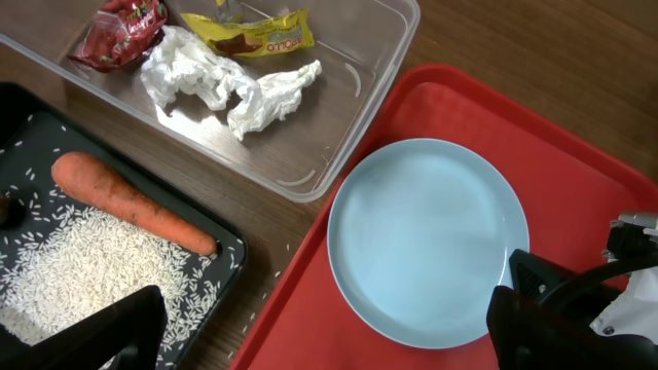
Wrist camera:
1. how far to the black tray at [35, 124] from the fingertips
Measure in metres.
0.368 m
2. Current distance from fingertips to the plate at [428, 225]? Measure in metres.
0.243 m
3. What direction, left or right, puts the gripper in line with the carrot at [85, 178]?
left
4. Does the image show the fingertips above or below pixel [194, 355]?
above
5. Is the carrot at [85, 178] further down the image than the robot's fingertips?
no
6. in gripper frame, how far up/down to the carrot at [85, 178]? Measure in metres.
down: 0.043 m
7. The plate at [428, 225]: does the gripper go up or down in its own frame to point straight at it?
down
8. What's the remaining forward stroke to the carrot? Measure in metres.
0.179 m
